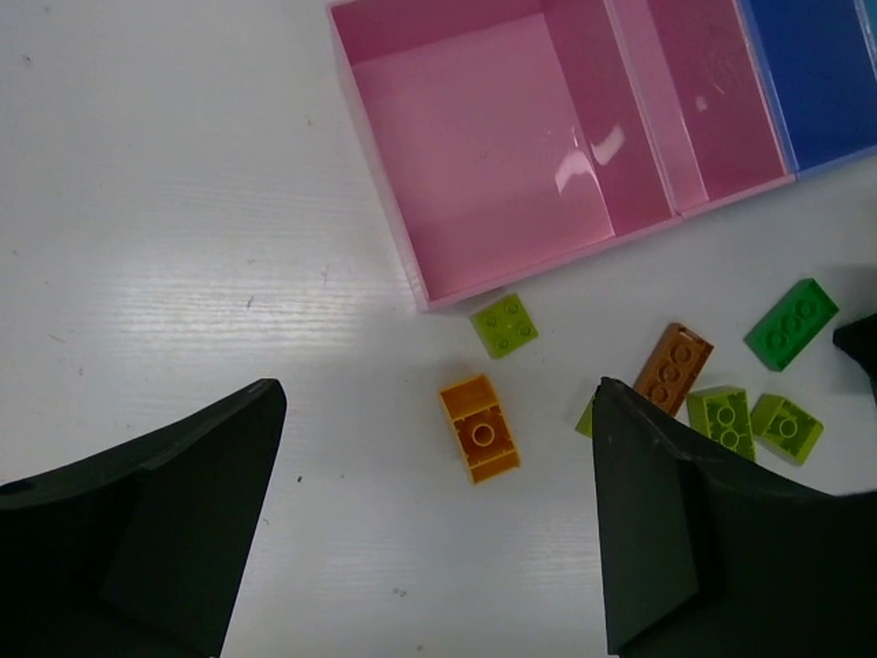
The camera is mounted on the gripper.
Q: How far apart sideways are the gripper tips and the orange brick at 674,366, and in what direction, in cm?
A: right by 16.5
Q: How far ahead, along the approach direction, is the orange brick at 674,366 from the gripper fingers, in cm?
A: 13.3
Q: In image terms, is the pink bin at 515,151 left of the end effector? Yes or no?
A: no
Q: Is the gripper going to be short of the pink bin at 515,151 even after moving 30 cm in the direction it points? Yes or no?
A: no
